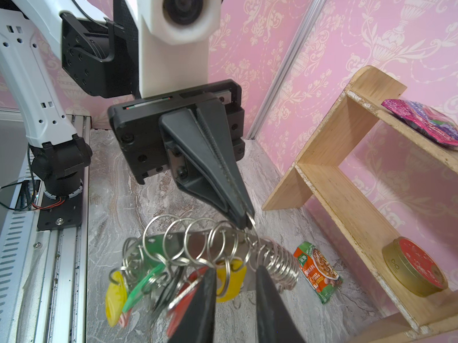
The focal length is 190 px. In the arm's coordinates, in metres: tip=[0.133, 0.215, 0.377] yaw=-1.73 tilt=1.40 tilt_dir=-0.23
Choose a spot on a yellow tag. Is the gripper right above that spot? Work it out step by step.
Yellow tag: pixel (236, 282)
Going straight down, the gripper lands at: (226, 285)
Offset right in the image ≈ 0.008 m
Offset up in the image ≈ 0.003 m
Image right, in the arm's axes = (cos(yaw), sin(yaw)) = (cos(-1.73), sin(-1.73)) = (-0.159, -0.987)
Image up, in the arm's axes = (-sin(yaw), cos(yaw)) = (0.987, -0.159)
Move = offset right · image right + offset up · image up = 0.008 · (-0.159, -0.987) + 0.003 · (0.987, -0.159) = (0.002, -0.008) m
New position = tip + move = (0.133, 0.215) + (0.002, -0.008) = (0.135, 0.207) m
Length of the move = √(0.002² + (-0.008)²) = 0.008 m
Lined up (within 0.02 m)? 0.008 < 0.02, so yes
